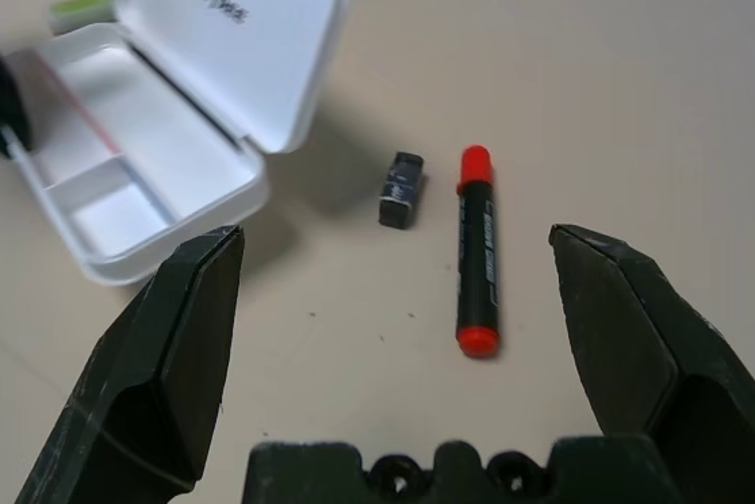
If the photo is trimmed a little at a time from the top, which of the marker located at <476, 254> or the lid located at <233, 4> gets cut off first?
The lid.
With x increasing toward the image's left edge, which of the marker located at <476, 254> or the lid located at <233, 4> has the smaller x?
The marker.
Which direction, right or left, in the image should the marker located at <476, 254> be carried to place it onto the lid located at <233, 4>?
Left.
